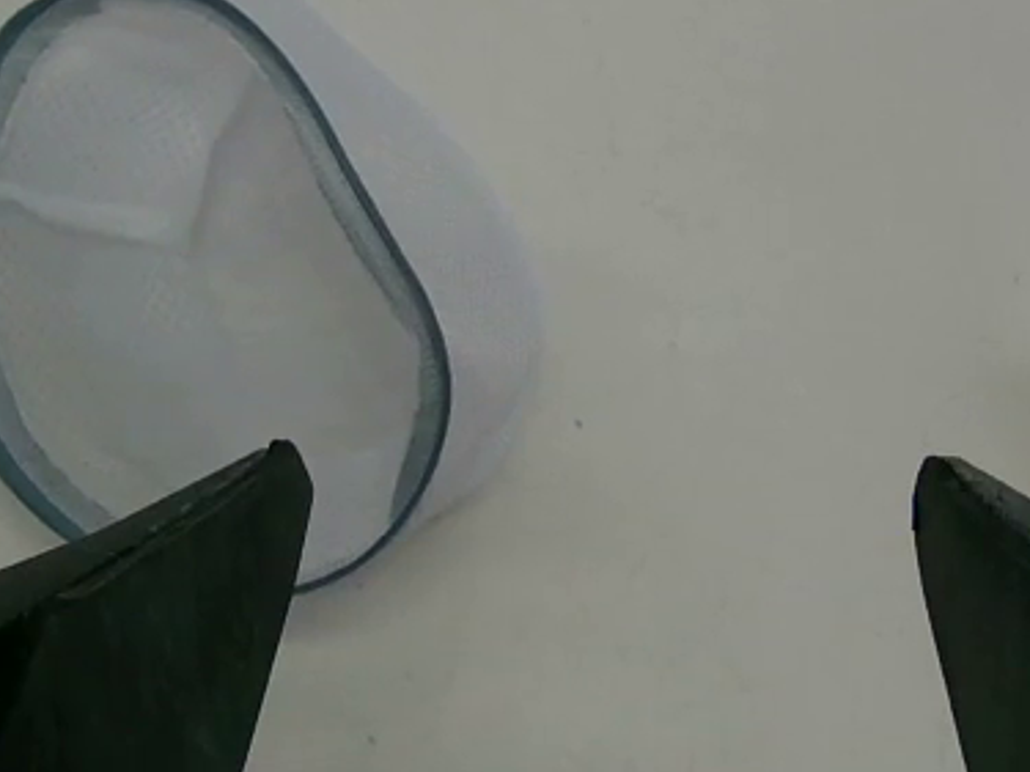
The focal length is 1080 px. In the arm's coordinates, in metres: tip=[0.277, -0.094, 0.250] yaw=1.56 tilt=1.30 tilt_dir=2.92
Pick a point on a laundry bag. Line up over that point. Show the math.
Laundry bag: at (199, 243)
Going straight down, the gripper lands at: (171, 610)
Gap right in the picture ≈ -0.019 m, ignoring height (the point only appears right of the landing spot because of the viewpoint)
Gap up in the picture ≈ 0.104 m
Picture right, in the arm's axes = (cos(yaw), sin(yaw)) = (cos(1.56), sin(1.56)) = (0.011, 1.000)
Picture up, in the arm's axes = (-sin(yaw), cos(yaw)) = (-1.000, 0.011)
Move = gap right × picture right + gap up × picture up = -0.019 × (0.011, 1.000) + 0.104 × (-1.000, 0.011) = (-0.104, -0.018) m
Target = tip + move = (0.277, -0.094) + (-0.104, -0.018) = (0.173, -0.112) m
Length of the move = √((-0.104)² + (-0.018)²) = 0.106 m
Lined up before the move (within 0.02 m)? 0.106 ≥ 0.02, so no
